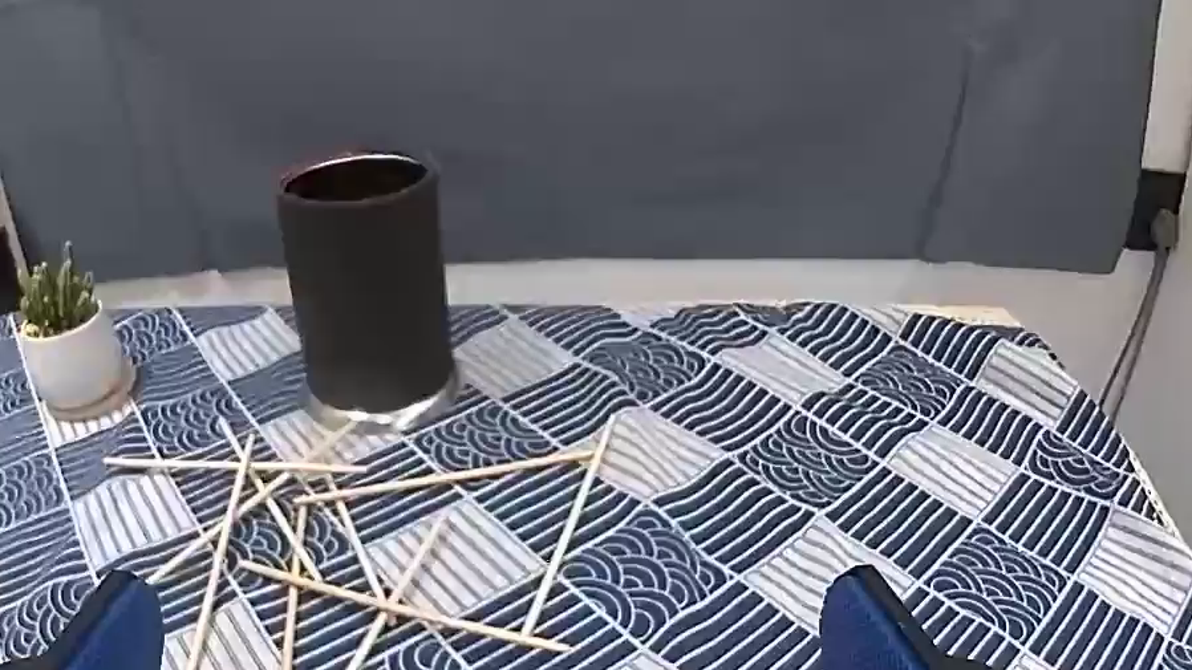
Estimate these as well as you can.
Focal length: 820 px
Tell me the actual length of the holder. Reply in plain English. -> Somewhere around 19.1 centimeters.
How far is the chopsticks from me, looking through this camera? Reply in plain English. -> Somewhere near 40.2 centimeters.
Compared to 4 centimeters, is the holder wider? -> yes
Work out how far the holder is from the camera's viewpoint. Reply in plain English. -> Roughly 50.5 centimeters.
